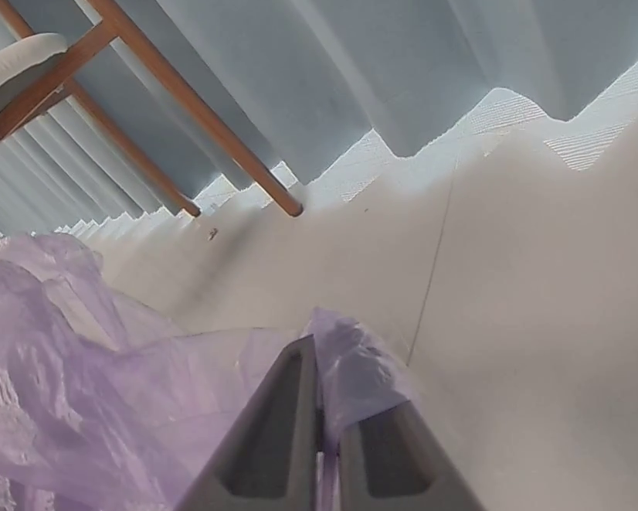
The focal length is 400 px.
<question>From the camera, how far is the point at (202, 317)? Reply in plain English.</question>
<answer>0.618 metres, roughly.</answer>
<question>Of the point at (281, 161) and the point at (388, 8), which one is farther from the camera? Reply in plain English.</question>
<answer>Farther: the point at (281, 161)</answer>
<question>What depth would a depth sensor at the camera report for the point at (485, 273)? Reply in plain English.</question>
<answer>I'd estimate 0.376 metres.</answer>
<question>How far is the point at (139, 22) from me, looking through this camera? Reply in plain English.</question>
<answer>Looks like 0.460 metres.</answer>
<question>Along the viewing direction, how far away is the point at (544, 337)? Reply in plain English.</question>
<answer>It's 0.304 metres away.</answer>
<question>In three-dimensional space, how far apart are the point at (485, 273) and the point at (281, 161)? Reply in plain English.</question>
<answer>roughly 0.382 metres</answer>
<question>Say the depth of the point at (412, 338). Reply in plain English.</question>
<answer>0.384 metres.</answer>
